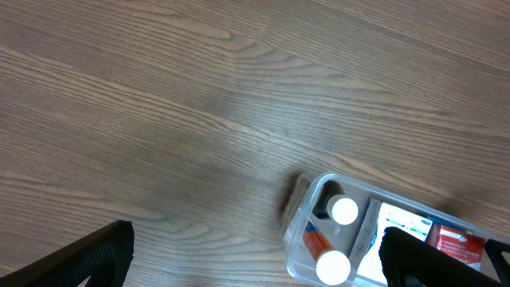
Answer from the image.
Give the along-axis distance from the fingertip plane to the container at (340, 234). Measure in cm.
22.8 cm

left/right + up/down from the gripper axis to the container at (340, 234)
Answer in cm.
right: 13.1 cm and down: 23.1 cm

